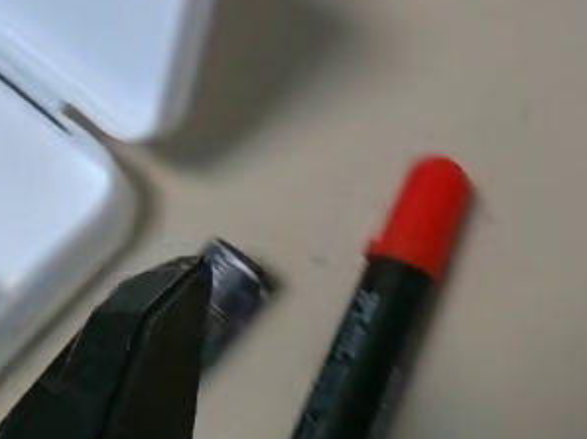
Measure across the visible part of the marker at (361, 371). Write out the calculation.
True span: about 1.6 cm
Edge pixels: (328, 357), (392, 384)
Span in the image = sqrt((392 - 328)^2 + (384 - 357)^2) = 69 px
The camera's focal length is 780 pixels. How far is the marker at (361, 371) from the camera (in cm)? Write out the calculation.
Depth = focal length * true span / span in the image = 780 * 1.6 / 69 = 18.1 cm
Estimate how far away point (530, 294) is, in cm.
19.4
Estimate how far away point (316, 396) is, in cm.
17.6
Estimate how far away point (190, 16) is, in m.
0.178
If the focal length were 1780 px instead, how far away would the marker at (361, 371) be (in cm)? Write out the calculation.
Depth = focal length * true span / span in the image = 1780 * 1.6 / 69 = 41.3 cm
